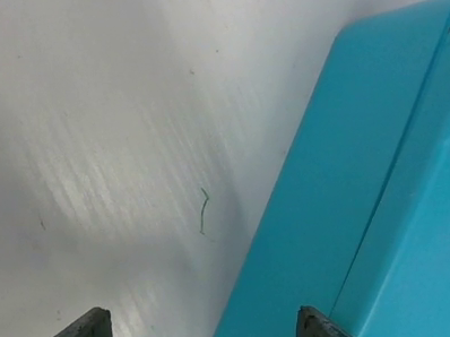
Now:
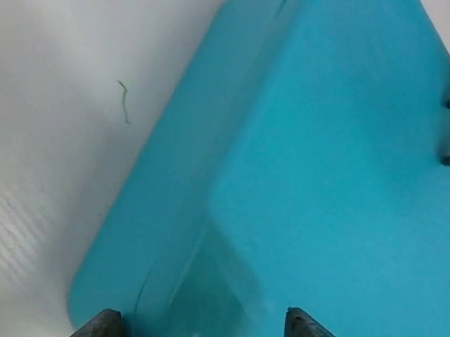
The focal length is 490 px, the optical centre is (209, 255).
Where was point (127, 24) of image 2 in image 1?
[225, 129]
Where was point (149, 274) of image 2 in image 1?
moved
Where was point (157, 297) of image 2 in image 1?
moved
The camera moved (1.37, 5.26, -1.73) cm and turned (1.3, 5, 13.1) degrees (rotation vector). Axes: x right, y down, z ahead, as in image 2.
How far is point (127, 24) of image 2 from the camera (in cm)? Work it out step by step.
Same point in image 1: (225, 129)
Lens distortion: small
Corrected for the turn = (225, 129) rotated by (-1.3, -5, -13.1) degrees = (155, 145)
Shift in y = 145 - 24 = 121 px
Pixels from centre = 145 - 255 = -110 px
Depth = (focal length · move down - pixels from centre · move ahead) / shift = (490 · 5.26 - (-110) · (-1.73)) / 121 = (2577.4 - 190.3) / 121 = 2387.1 / 121 = 19.7 cm
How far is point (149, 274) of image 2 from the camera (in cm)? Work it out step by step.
Same point in image 1: it moved, so can't triangulate
Depth by eye ≈ 14.7 cm
